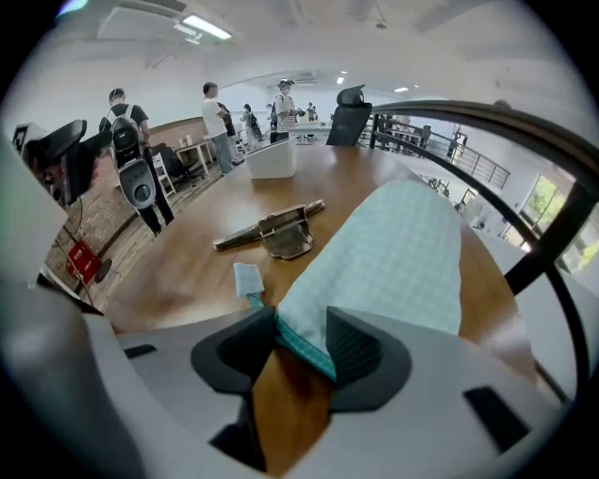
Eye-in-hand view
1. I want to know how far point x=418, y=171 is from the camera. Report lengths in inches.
126.1 inches
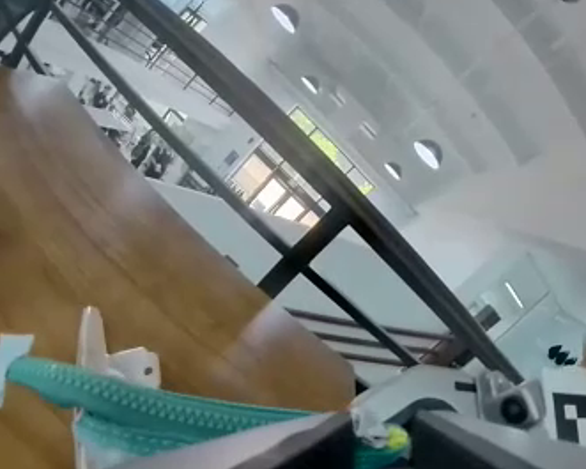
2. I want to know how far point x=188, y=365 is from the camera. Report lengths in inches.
11.7 inches
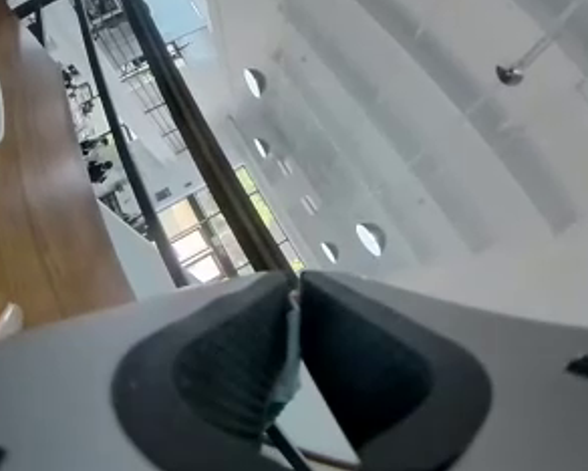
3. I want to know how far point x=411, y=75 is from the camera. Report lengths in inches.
130.5 inches
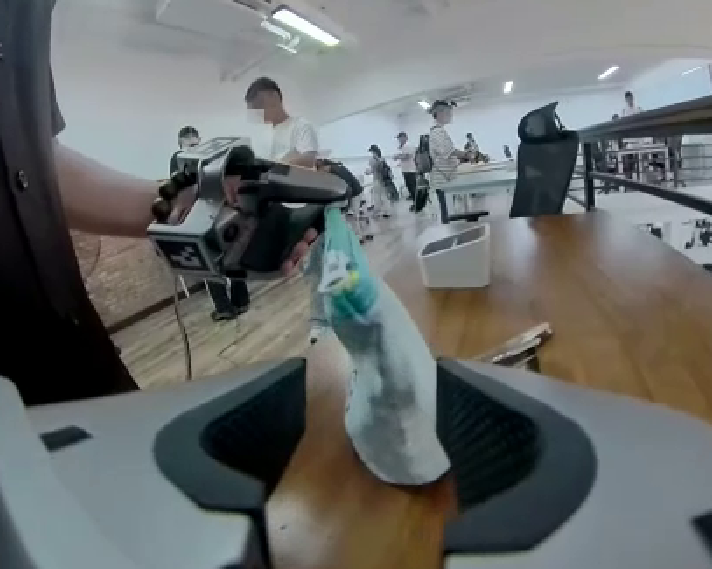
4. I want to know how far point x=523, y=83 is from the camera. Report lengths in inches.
123.3 inches
